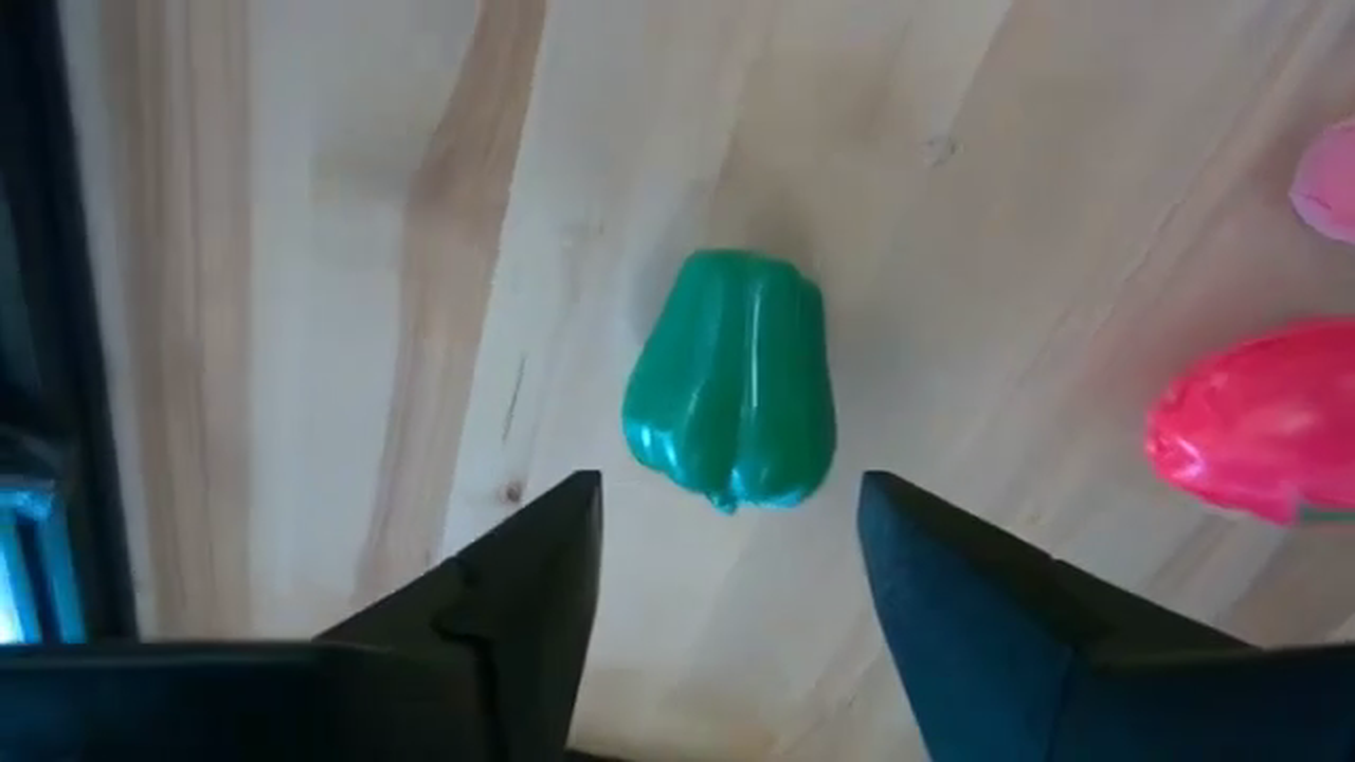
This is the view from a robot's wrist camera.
The width of the green pepper is 4.4 centimeters.
